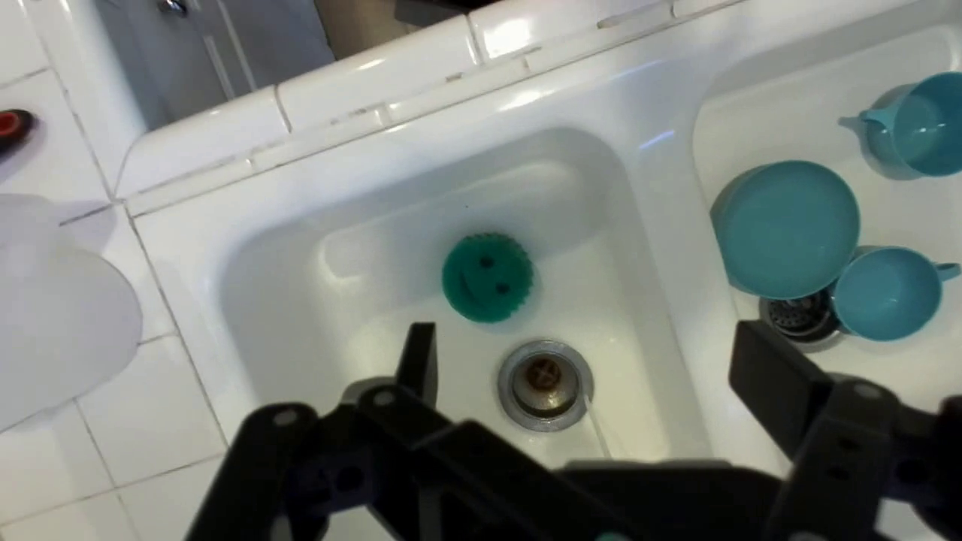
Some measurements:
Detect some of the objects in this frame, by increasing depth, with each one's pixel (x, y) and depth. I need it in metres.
- white cutting board: [71, 321], 0.396 m
- red and black handle: [16, 125], 0.415 m
- teal cup: [918, 131], 0.567 m
- teal cup: [890, 293], 0.577 m
- green smiley sponge: [487, 277], 0.596 m
- white double sink: [305, 280], 0.611 m
- metal sink drain: [810, 321], 0.618 m
- metal sink drain: [543, 385], 0.659 m

